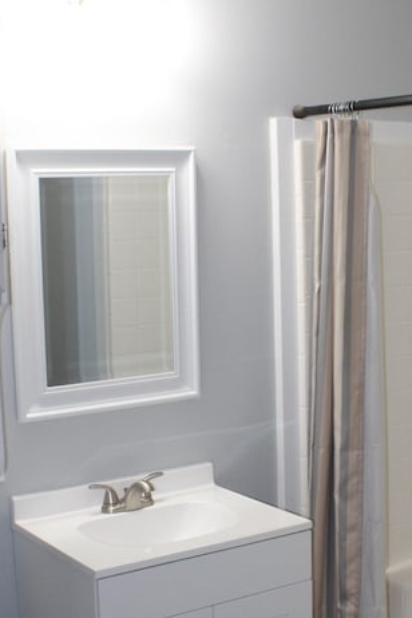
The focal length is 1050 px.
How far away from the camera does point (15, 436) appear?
112 inches

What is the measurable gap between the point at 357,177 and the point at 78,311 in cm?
88

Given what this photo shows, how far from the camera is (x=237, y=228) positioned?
3.20m

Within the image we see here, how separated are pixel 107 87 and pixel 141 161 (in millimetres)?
218

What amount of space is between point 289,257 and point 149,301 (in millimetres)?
505

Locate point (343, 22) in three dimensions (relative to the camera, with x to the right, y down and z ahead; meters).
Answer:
(0.44, -0.91, 3.40)

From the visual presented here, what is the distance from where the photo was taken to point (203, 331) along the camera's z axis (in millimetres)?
3153

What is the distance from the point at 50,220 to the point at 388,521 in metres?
1.60

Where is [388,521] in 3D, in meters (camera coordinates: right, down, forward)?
(0.63, 0.73, 3.57)

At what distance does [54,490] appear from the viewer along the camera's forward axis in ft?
9.54

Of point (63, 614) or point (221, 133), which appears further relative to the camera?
point (221, 133)

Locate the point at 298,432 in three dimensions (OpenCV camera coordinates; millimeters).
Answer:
(296, 394, 3330)

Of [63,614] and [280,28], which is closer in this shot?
[63,614]

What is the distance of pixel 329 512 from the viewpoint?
3.09 metres

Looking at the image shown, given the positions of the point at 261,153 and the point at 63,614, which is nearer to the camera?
the point at 63,614

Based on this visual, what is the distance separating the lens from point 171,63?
10.00ft

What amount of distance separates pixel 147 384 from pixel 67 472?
343mm

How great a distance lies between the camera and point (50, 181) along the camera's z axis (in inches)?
112

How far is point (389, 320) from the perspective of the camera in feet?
11.7

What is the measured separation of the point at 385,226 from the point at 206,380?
868 mm

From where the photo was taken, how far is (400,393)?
363 centimetres
